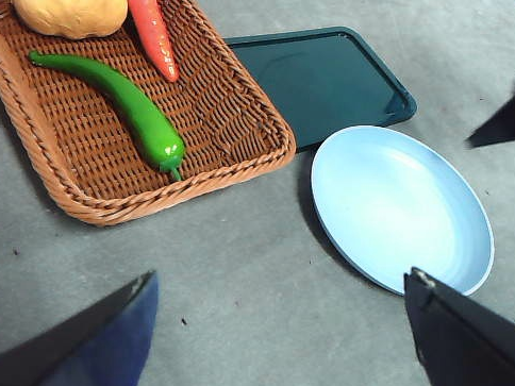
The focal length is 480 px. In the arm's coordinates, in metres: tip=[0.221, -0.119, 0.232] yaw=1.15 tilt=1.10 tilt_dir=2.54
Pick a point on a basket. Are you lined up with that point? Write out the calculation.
Basket: at (244, 150)
Spot straight below the gripper: below the image
Offset right in the image ~ 0.028 m
Offset up in the image ~ 0.237 m
Image right, in the arm's axes = (cos(yaw), sin(yaw)) = (cos(1.15), sin(1.15)) = (0.408, 0.913)
Image up, in the arm's axes = (-sin(yaw), cos(yaw)) = (-0.913, 0.408)
Move = offset right * image right + offset up * image up = 0.028 * (0.408, 0.913) + 0.237 * (-0.913, 0.408) = (-0.205, 0.122) m
Target = tip + move = (0.221, -0.119) + (-0.205, 0.122) = (0.016, 0.003) m
Distance to move = sqrt((-0.205)**2 + 0.122**2) = 0.239 m
Lined up (within 0.02 m)? 0.239 >= 0.02, so no
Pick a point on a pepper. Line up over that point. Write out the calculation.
Pepper: at (117, 103)
Spot straight below the gripper: below the image
Offset right in the image ~ -0.083 m
Offset up in the image ~ 0.247 m
Image right, in the arm's axes = (cos(yaw), sin(yaw)) = (cos(1.15), sin(1.15)) = (0.408, 0.913)
Image up, in the arm's axes = (-sin(yaw), cos(yaw)) = (-0.913, 0.408)
Move = offset right * image right + offset up * image up = -0.083 * (0.408, 0.913) + 0.247 * (-0.913, 0.408) = (-0.259, 0.025) m
Target = tip + move = (0.221, -0.119) + (-0.259, 0.025) = (-0.038, -0.094) m
Distance to move = sqrt((-0.259)**2 + 0.025**2) = 0.260 m
Already lined up (within 0.02 m)? 0.260 >= 0.02, so no
